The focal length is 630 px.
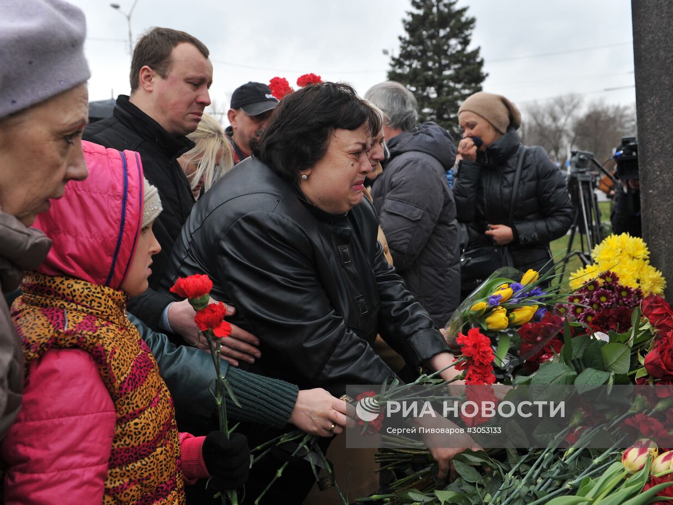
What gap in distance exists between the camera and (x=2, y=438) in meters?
0.99

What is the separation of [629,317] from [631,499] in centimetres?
84

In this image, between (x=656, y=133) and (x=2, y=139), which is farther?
(x=656, y=133)

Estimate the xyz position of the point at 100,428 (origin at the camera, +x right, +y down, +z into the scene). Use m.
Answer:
(-0.42, 0.31, 1.13)

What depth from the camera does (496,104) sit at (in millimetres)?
3907

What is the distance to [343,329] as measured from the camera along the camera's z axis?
1.81 metres

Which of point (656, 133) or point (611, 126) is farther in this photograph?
point (611, 126)

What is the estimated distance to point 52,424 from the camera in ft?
3.51

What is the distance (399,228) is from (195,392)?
6.52 feet

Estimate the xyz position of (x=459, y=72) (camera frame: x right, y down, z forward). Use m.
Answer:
(6.65, -9.69, 33.59)

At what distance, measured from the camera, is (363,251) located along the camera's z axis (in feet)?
6.85

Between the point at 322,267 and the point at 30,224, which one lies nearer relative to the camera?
the point at 30,224

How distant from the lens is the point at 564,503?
1.31 m

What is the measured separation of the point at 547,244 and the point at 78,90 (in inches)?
135

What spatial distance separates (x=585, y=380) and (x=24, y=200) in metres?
1.37

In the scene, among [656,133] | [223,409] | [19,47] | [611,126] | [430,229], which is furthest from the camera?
[611,126]

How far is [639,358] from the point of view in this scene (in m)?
1.72

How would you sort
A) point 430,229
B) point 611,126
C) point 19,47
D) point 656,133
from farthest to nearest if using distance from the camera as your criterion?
1. point 611,126
2. point 430,229
3. point 656,133
4. point 19,47

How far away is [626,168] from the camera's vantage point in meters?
4.95

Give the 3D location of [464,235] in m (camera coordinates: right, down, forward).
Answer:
(1.14, -0.15, 5.56)

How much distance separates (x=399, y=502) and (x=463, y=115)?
280 centimetres

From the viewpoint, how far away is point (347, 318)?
6.26 ft

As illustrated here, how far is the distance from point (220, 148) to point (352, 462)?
219 centimetres
